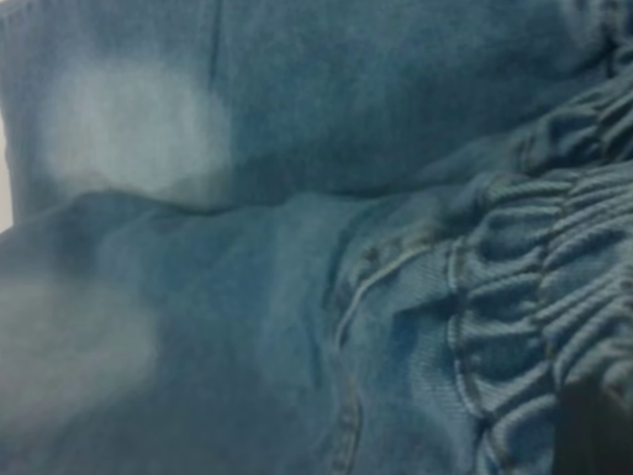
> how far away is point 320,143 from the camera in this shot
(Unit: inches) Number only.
14.2
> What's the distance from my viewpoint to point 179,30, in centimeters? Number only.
43.1
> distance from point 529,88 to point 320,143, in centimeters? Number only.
11.2
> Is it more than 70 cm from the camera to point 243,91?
No.
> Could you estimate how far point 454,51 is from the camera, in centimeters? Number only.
29.9
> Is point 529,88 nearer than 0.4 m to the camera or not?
Yes.
